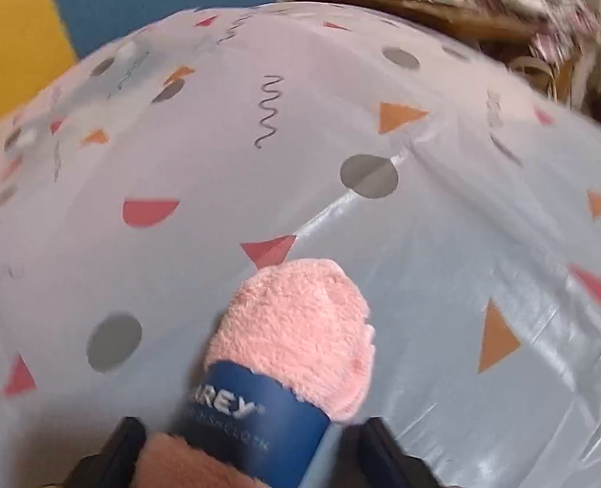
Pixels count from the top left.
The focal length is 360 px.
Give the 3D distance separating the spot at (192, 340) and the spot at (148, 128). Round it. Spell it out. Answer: Seventeen centimetres.
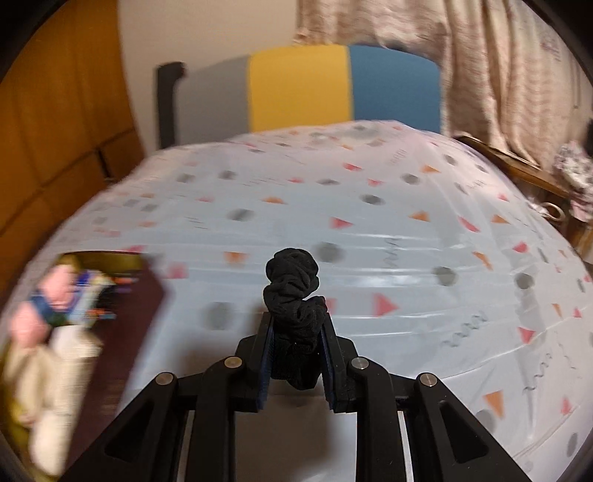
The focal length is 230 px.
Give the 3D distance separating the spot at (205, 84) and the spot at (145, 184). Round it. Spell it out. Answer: Fifty-six centimetres.
